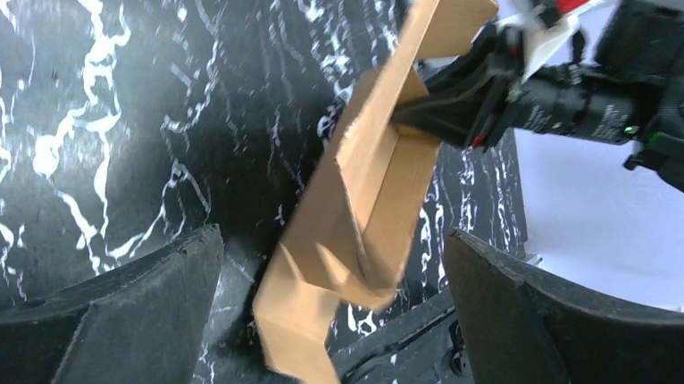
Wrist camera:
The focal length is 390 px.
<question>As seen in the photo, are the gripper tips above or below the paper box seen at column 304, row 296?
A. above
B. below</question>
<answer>A. above</answer>
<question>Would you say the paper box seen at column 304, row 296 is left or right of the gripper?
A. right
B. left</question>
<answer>B. left</answer>
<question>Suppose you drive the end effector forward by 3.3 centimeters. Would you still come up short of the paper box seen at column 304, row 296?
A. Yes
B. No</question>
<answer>A. Yes</answer>
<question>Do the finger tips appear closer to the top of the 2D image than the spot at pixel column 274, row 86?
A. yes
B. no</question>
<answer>B. no</answer>
